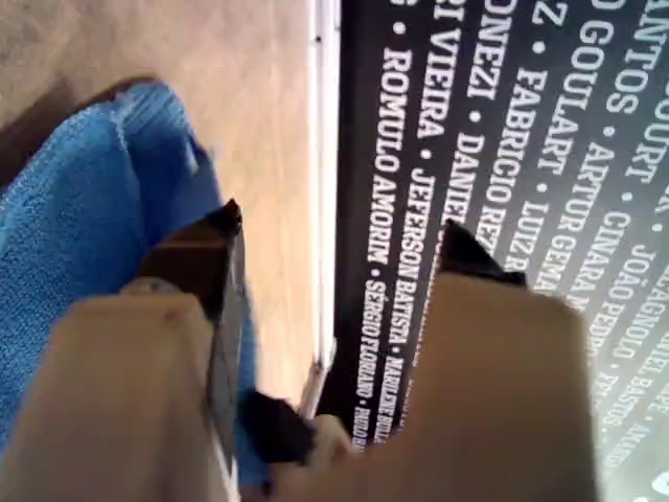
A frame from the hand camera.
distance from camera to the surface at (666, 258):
63.9 centimetres.
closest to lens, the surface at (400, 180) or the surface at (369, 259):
The surface at (400, 180).
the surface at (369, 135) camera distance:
61.9 centimetres.
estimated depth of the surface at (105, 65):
19.8 centimetres.
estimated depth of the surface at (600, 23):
48.4 centimetres.
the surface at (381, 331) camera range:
86.8 centimetres.
